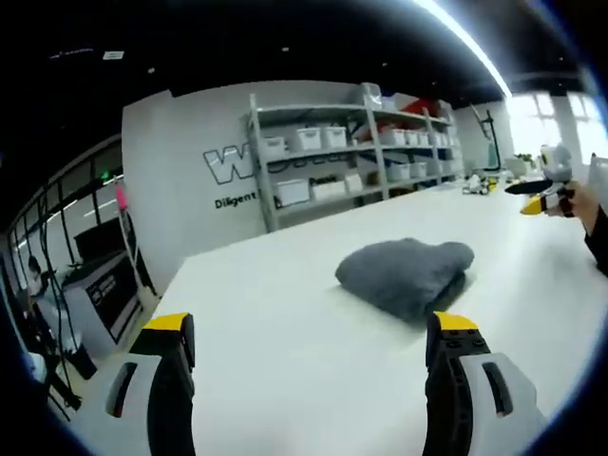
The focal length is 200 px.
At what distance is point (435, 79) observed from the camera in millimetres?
2621

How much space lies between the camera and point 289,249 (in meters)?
0.646

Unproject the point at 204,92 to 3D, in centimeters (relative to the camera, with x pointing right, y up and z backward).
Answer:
(-140.3, 183.8, -203.4)

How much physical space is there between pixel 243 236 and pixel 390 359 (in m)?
2.505

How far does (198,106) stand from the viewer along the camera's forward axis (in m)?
2.032

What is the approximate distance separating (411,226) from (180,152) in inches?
101.12

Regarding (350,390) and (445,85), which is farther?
(445,85)

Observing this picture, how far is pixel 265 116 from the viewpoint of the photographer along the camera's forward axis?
200.3 centimetres

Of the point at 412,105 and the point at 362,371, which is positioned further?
the point at 412,105

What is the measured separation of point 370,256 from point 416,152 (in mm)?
4119

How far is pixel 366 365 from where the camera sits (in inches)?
7.05

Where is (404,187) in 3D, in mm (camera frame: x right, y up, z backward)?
(1694, 696, -3204)

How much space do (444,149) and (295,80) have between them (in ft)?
11.811

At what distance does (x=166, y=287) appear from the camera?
2.021m

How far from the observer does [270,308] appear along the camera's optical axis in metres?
0.336

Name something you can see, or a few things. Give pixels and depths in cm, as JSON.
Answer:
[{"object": "desk we see shelving", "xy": [351, 157], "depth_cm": 300.6}, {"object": "grey folded towel", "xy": [407, 272], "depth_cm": 24.0}, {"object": "white desk", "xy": [286, 343], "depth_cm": 24.1}]

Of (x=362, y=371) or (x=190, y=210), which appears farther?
(x=190, y=210)

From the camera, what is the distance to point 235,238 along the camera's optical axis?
246.0cm
